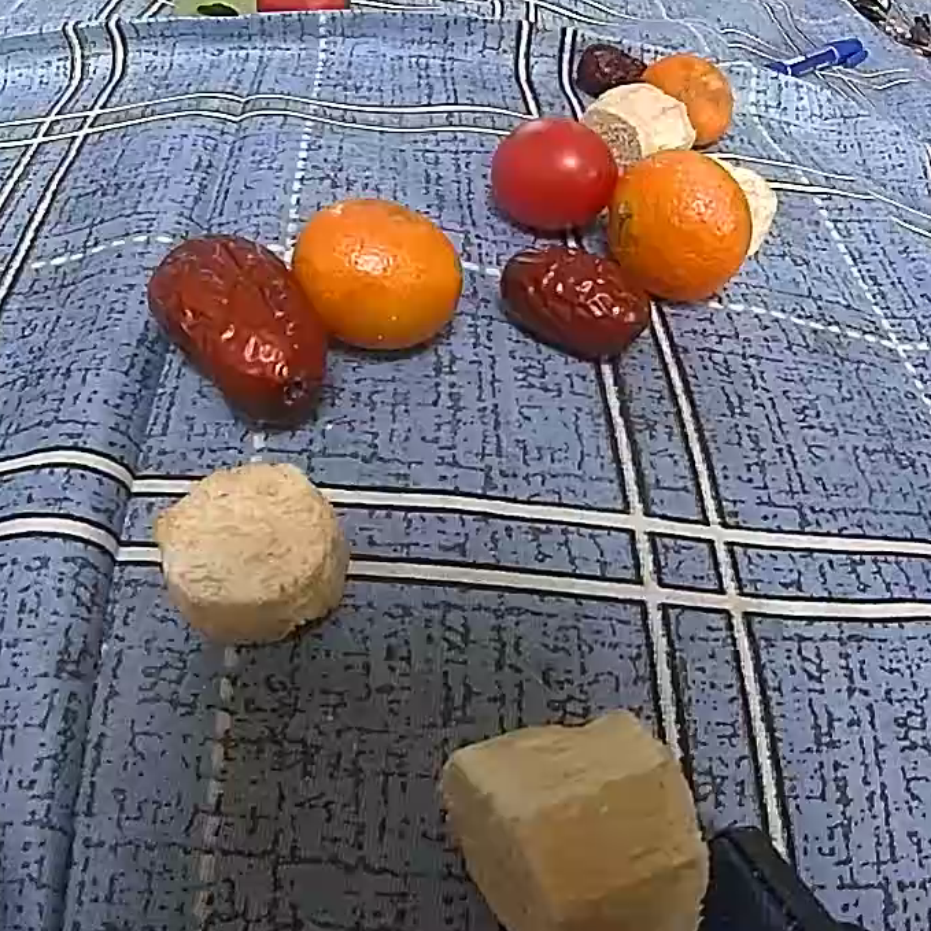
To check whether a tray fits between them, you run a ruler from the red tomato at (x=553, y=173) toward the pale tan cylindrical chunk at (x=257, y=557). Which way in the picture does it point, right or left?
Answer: left
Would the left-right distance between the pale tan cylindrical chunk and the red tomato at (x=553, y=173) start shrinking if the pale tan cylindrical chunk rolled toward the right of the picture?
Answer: yes
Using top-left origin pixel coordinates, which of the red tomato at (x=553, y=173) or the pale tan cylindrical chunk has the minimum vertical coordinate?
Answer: the red tomato
